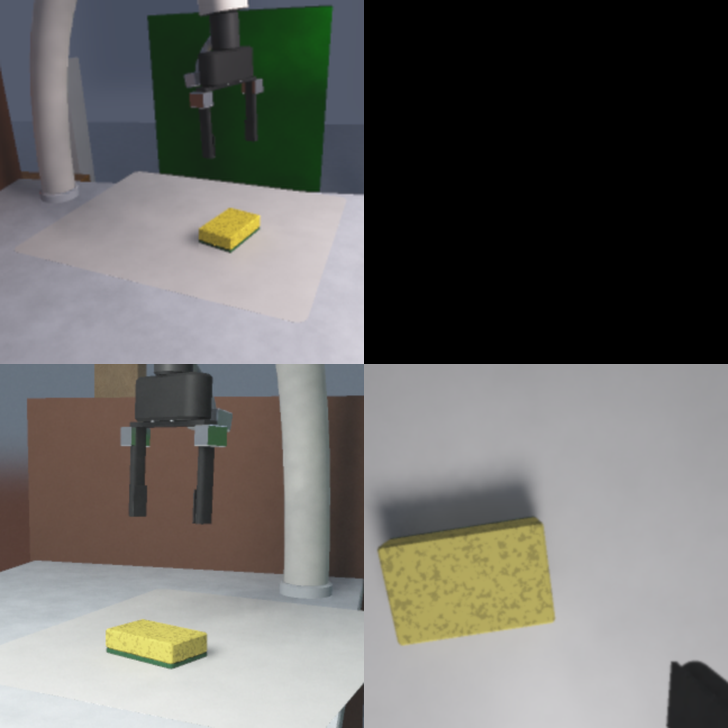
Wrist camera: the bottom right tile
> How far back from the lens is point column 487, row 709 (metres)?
0.30 metres
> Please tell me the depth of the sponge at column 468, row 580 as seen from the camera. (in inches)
10 inches
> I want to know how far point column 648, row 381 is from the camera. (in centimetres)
27 centimetres
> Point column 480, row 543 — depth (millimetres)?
241 millimetres
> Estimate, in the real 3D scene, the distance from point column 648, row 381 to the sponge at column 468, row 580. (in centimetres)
18 centimetres
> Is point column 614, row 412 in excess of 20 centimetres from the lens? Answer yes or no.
yes
